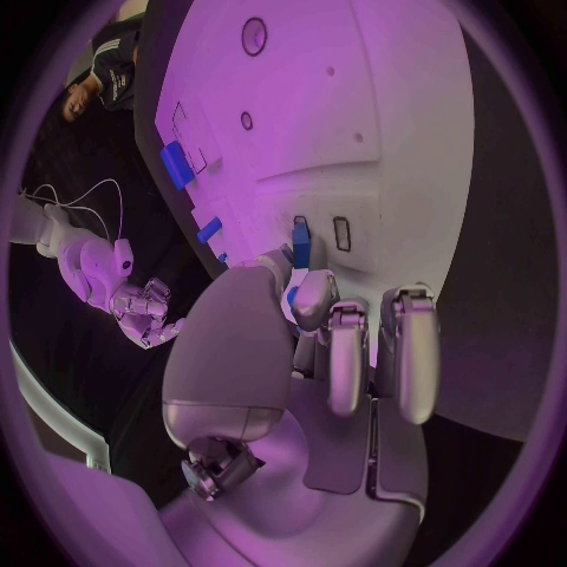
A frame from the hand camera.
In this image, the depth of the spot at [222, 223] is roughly 8.6 in.
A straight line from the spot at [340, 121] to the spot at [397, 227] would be 2.4 in long.
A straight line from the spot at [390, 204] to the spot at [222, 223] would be 8.3 in long.
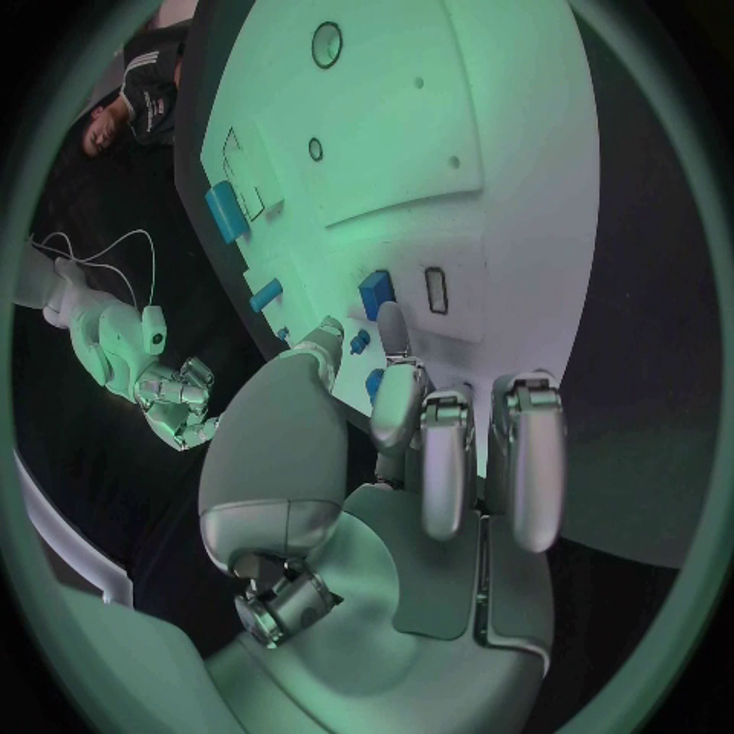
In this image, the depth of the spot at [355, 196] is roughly 4.1 in.
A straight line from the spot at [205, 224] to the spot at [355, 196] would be 18.0 in long.
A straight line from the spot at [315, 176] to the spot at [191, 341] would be 38.3 in long.
